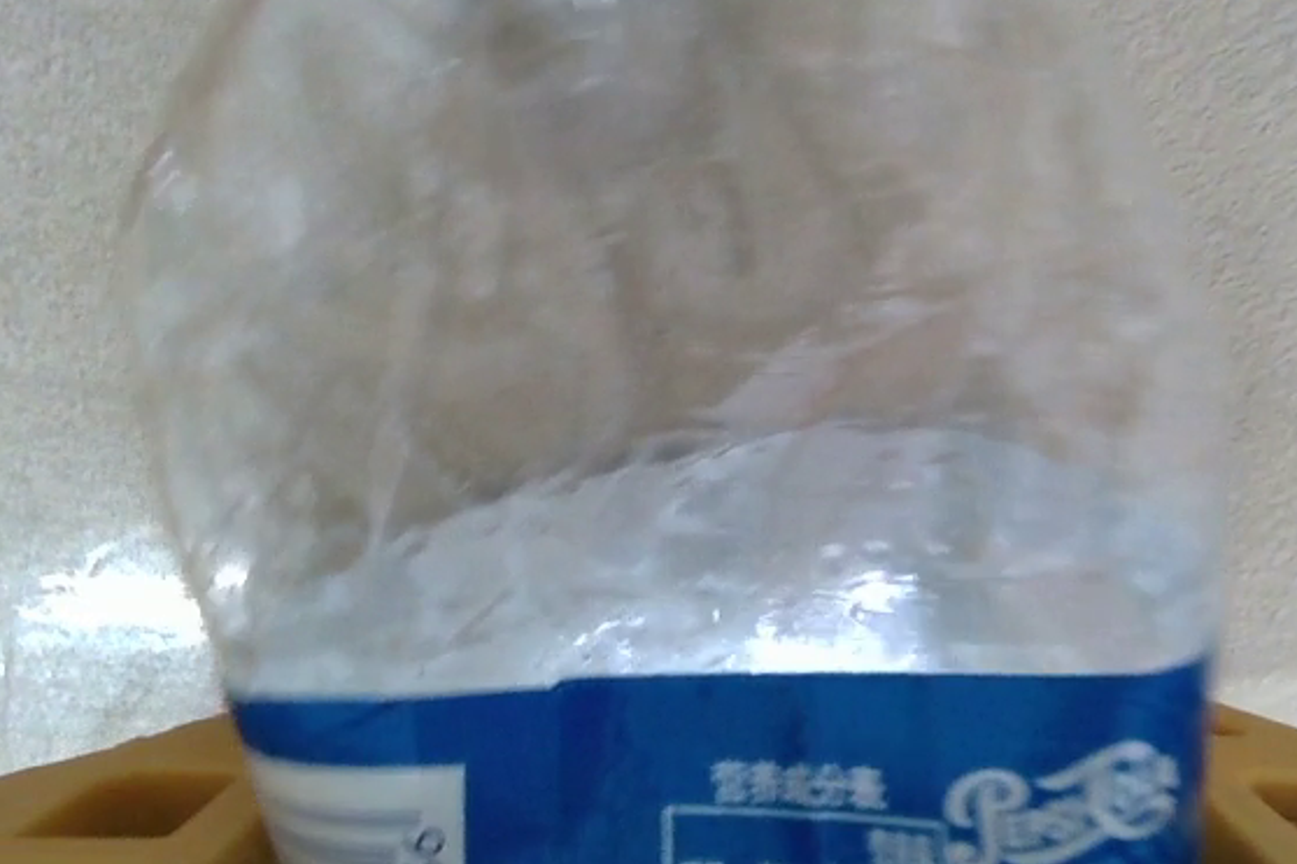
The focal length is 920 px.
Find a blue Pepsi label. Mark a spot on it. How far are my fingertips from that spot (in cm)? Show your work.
Where the fingertips would meet: at (741, 718), depth ~ 9.4 cm
Blue Pepsi label: at (664, 813), depth ~ 5.3 cm
Ahead = object depth - fingertip depth = 5.3 - 9.4 = -4.1 cm
Right of the fingertips ~ -0.5 cm
Down from the fingertips ~ -0.9 cm
Total distance = sqrt(ahead**2 + right**2 + down**2) = sqrt((-4.1)**2 + (-0.5)**2 + (-0.9)**2) = 4.2 cm
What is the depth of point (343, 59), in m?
0.071
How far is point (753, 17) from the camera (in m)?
0.074
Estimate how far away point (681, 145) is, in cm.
7.5
